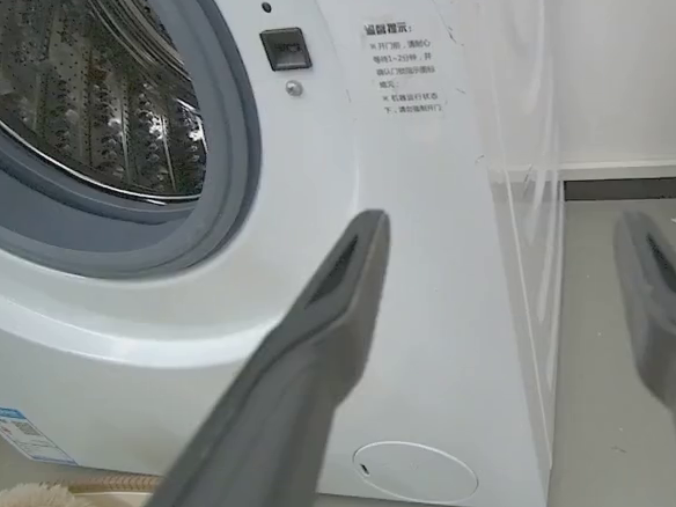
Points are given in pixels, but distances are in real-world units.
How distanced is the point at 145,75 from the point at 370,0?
16.92 inches

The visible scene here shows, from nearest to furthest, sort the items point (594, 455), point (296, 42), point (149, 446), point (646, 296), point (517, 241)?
point (646, 296)
point (296, 42)
point (517, 241)
point (594, 455)
point (149, 446)

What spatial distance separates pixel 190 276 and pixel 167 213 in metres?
0.085

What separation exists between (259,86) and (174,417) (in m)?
0.367

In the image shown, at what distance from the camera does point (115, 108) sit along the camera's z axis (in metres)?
0.609

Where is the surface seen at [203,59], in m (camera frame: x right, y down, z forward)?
(-0.071, -0.105, 0.323)

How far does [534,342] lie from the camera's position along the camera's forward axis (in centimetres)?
45.1

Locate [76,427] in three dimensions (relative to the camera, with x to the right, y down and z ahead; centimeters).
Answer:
(-25.6, 17.3, 67.6)

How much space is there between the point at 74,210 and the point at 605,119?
656 millimetres

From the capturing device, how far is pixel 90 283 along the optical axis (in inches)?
20.44

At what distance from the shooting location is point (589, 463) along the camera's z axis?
56.2cm

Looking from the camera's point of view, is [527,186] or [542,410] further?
[542,410]

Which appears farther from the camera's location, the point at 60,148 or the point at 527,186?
the point at 60,148

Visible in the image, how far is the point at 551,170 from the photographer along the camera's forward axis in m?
0.652

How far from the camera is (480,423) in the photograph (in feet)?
1.461

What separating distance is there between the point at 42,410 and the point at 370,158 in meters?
0.515

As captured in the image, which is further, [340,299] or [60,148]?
[60,148]

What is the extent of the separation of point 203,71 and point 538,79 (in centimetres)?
33.6

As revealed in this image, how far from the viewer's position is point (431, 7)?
242mm

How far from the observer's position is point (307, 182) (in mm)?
363

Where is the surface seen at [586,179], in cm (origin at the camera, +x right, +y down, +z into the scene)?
(38.8, -11.4, 83.9)

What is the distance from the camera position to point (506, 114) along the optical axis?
0.342m

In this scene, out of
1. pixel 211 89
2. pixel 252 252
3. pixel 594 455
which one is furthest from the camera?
pixel 594 455
